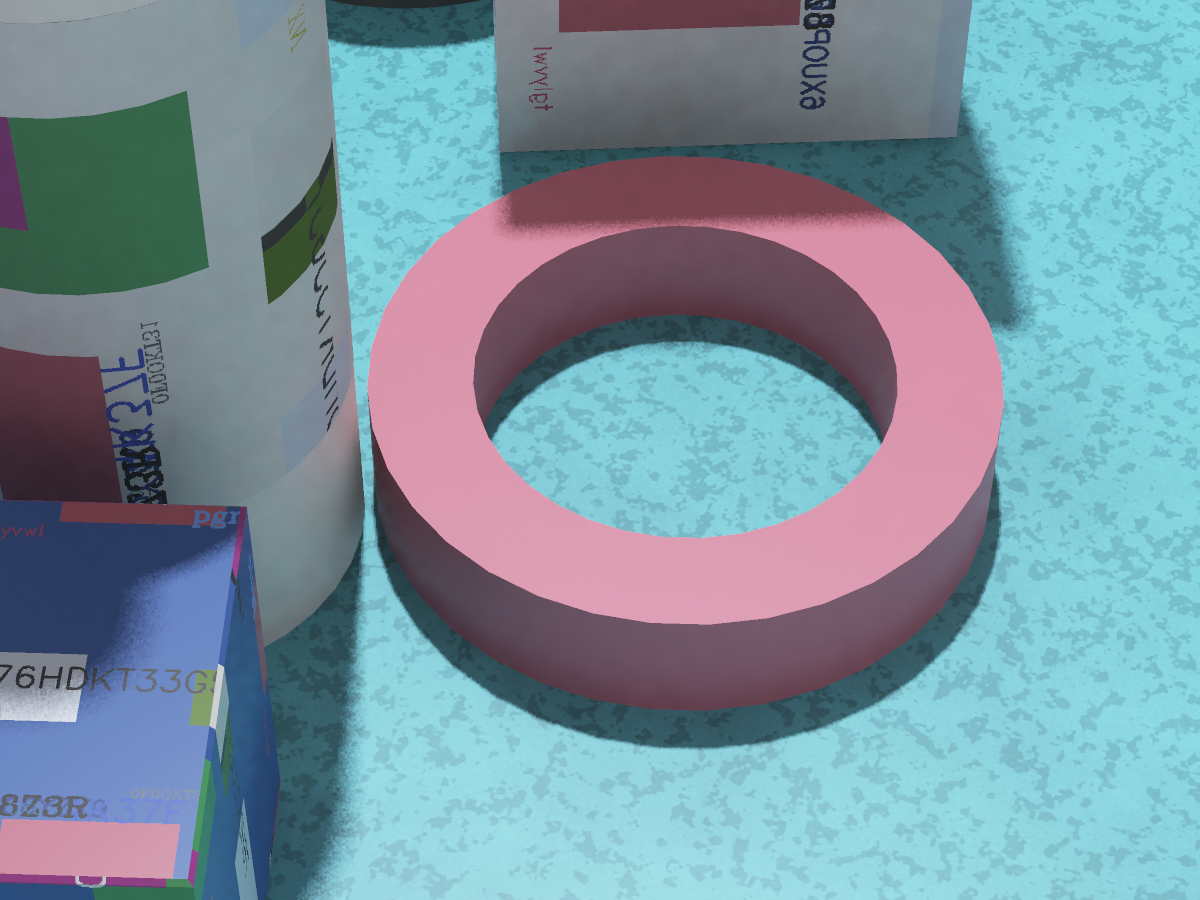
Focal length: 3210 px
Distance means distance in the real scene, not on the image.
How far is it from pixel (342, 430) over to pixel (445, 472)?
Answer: around 2.0 cm
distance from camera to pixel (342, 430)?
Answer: around 55.2 cm
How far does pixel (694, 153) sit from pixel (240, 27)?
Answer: around 19.7 cm
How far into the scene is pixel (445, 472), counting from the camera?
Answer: around 56.0 cm
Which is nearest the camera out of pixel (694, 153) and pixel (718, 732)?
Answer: pixel (718, 732)
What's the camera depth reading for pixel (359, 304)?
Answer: around 62.0 cm
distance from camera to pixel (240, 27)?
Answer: around 46.5 cm
